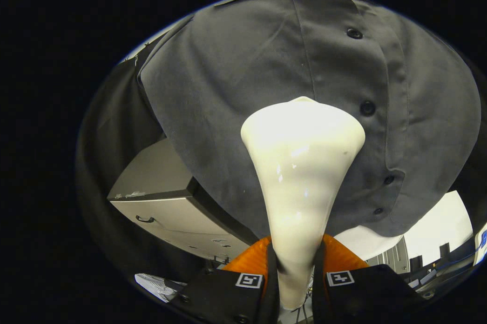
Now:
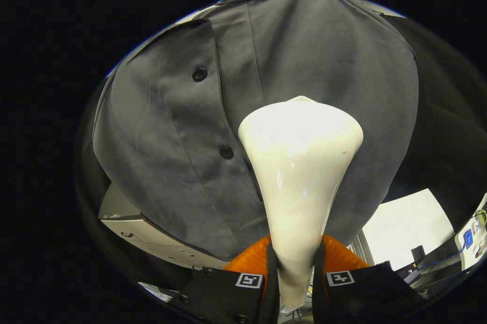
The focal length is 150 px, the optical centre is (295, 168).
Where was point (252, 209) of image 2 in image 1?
[370, 175]
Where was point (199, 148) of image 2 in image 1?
[343, 92]
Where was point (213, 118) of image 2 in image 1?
[370, 67]
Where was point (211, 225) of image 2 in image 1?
hidden
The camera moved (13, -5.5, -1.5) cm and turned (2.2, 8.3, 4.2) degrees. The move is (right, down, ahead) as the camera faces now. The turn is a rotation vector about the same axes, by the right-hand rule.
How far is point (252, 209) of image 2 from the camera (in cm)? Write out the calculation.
Match in image 1: (370, 175)
Lens distortion: too large to triangulate
Depth by eye ≈ 19.8 cm
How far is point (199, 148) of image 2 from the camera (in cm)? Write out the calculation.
Match in image 1: (343, 92)
Lens distortion: too large to triangulate
Depth by eye ≈ 14.2 cm
